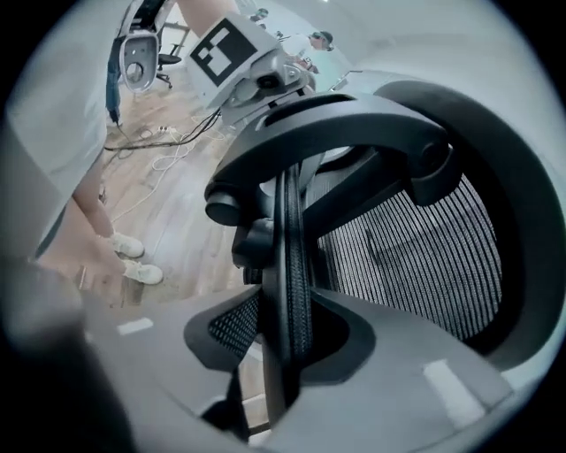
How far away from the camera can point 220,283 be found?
840 mm

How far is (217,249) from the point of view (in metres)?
0.93

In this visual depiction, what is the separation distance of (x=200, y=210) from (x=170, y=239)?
32.1 cm

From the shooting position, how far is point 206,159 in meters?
1.17

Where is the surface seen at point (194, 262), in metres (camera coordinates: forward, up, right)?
(0.785, -0.268, -0.605)

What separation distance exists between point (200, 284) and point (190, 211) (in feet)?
1.76

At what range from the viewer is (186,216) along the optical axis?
86.2 centimetres

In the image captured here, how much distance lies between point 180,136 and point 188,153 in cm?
26.7

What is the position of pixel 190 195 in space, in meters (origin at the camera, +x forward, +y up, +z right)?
(0.943, 0.223, -0.754)

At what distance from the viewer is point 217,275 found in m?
0.85

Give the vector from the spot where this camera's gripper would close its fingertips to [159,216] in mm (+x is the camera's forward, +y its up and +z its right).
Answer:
(625, 97, -856)

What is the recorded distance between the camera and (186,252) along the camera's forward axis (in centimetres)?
77.5

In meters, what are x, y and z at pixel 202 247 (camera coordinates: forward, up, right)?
(0.865, -0.177, -0.579)

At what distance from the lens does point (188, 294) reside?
68.0cm

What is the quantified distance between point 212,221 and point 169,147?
875 mm

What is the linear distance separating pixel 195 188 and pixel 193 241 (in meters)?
0.47

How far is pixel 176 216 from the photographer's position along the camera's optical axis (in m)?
0.82

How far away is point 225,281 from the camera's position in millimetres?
869

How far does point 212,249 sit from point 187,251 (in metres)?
0.18
